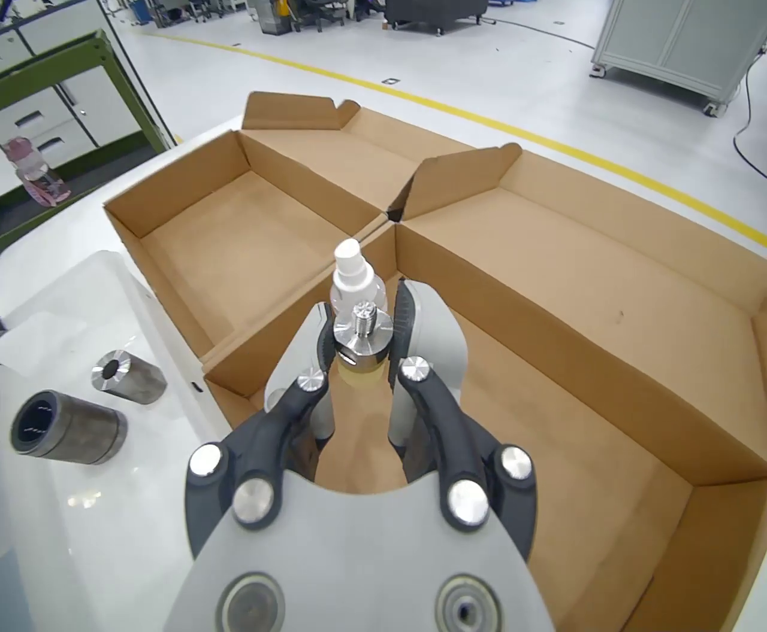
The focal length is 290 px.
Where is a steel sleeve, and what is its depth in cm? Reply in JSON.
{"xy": [130, 377], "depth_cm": 24.4}
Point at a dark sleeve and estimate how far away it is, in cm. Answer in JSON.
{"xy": [65, 425], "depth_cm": 20.9}
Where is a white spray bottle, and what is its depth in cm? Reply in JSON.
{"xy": [355, 280], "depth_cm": 17.4}
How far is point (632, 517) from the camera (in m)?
0.183
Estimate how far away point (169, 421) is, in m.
0.263
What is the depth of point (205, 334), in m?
0.299
